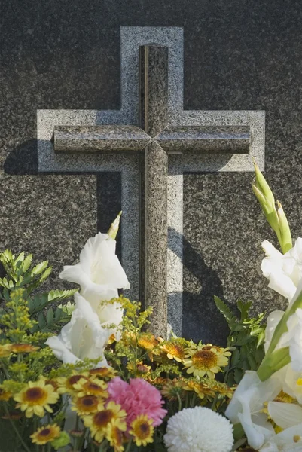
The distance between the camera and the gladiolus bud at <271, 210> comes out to 1.3 m.
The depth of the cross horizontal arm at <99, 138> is 1.3 m.
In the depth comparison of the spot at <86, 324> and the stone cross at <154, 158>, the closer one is the spot at <86, 324>.
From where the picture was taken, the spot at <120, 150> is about 1.4 m away.
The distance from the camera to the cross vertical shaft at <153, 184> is 1.4 m.
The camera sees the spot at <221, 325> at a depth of 1.4 m.
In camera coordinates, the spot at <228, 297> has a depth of 1.4 m.
